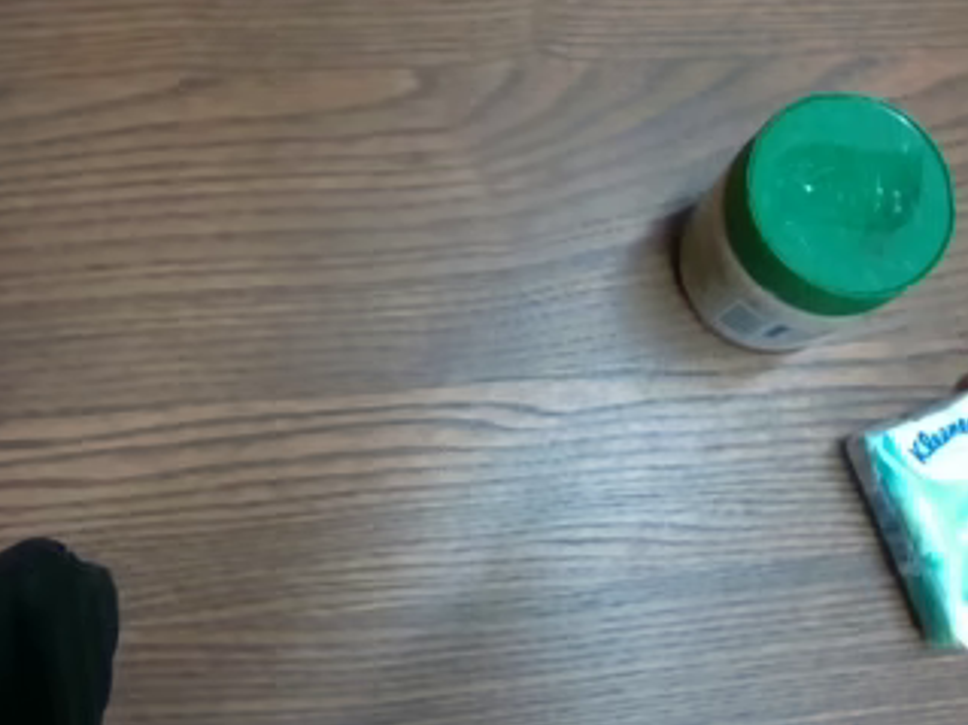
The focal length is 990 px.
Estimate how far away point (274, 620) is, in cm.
31.6
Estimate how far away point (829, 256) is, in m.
0.285
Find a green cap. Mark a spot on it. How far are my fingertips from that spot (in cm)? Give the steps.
Where the fingertips would meet: pixel (560, 601), depth: about 9.5 cm
Green cap: pixel (842, 177), depth: about 29.3 cm
Ahead = object depth - fingertip depth = 29.3 - 9.5 = 19.8 cm
Right of the fingertips: about 8.2 cm
Down from the fingertips: about -5.6 cm
Total distance = sqrt(ahead^2 + right^2 + down^2) = sqrt(19.8^2 + 8.2^2 + (-5.6)^2) = 22.2 cm
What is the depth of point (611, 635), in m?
0.328
